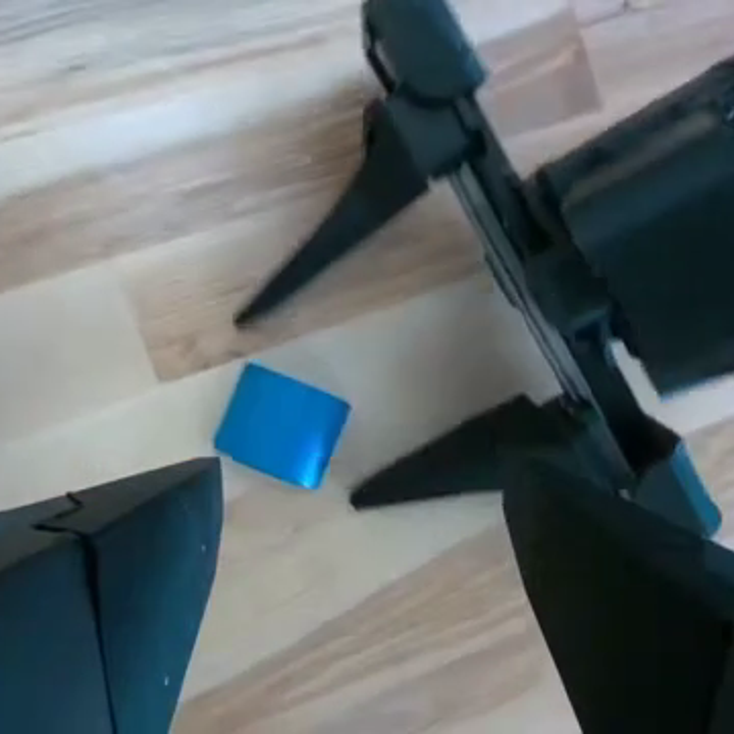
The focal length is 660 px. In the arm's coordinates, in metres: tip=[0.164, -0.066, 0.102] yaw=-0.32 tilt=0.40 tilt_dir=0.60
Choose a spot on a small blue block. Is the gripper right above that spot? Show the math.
Small blue block: pixel (282, 425)
Going straight down, the gripper lands at: (255, 424)
Error right in the picture ≈ 0.008 m
Error up in the picture ≈ 0.001 m
Picture right, in the arm's axes = (cos(yaw), sin(yaw)) = (cos(-0.32), sin(-0.32)) = (0.949, -0.315)
Picture up, in the arm's axes = (-sin(yaw), cos(yaw)) = (0.315, 0.949)
Move = error right × picture right + error up × picture up = 0.008 × (0.949, -0.315) + 0.001 × (0.315, 0.949) = (0.008, -0.002) m
Goal = tip + move = (0.164, -0.066) + (0.008, -0.002) = (0.172, -0.068) m
Distance to move = √(0.008² + (-0.002)²) = 0.008 m
Lined up (within 0.02 m)? 0.008 < 0.02, so yes
